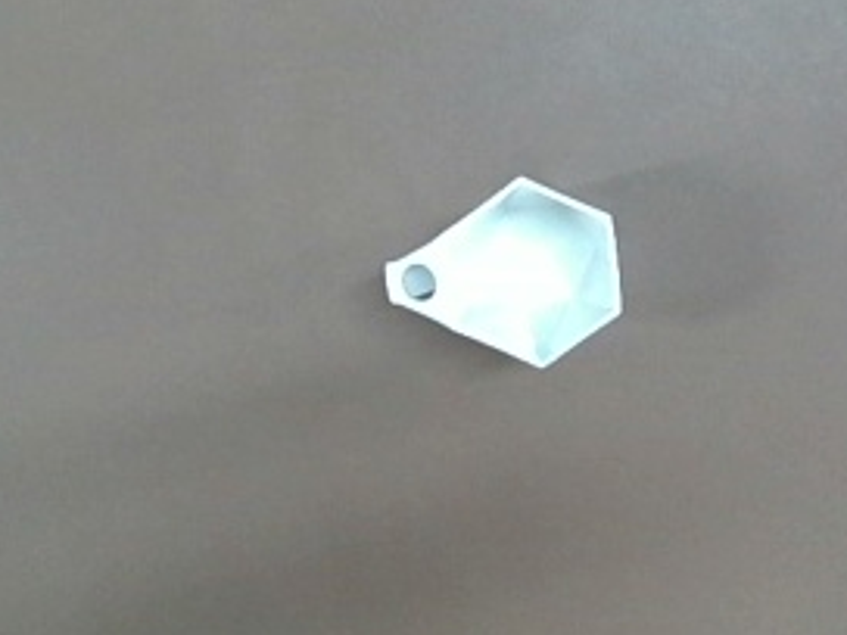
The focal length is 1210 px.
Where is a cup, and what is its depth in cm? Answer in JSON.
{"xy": [527, 275], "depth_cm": 58.1}
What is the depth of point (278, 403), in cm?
65.8
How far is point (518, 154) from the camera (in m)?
0.639
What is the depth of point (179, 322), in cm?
65.4
